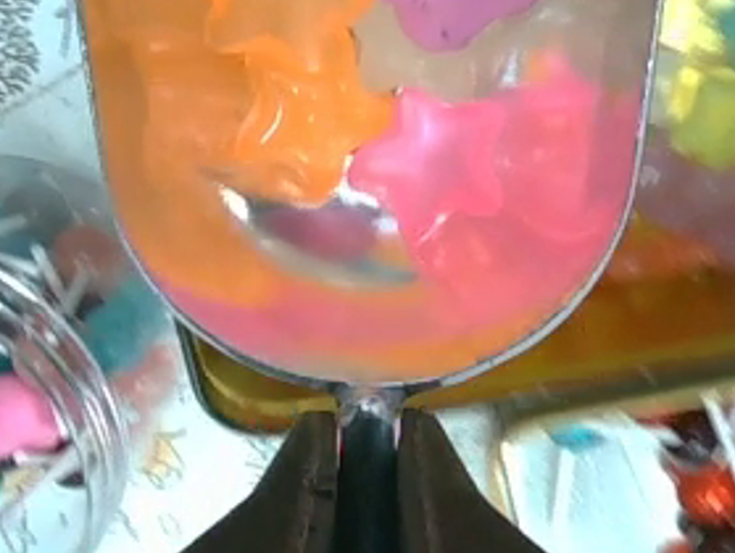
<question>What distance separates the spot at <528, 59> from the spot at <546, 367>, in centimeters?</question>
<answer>9.5 centimetres</answer>
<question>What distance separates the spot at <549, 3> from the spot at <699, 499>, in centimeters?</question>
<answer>16.4 centimetres</answer>
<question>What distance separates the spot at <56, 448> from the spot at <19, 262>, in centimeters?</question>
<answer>4.0 centimetres</answer>
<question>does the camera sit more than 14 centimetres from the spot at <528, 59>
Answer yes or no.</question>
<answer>No</answer>
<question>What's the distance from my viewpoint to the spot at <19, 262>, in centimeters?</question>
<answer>20.2 centimetres</answer>
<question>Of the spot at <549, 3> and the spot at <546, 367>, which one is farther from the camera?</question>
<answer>The spot at <546, 367></answer>
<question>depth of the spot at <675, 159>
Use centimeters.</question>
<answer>20.3 centimetres</answer>
